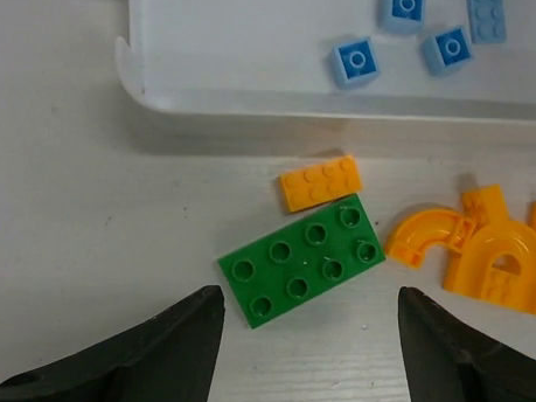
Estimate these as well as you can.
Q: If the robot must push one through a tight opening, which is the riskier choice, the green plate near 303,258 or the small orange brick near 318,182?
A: the green plate
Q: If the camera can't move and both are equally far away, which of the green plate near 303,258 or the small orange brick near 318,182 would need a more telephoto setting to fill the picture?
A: the small orange brick
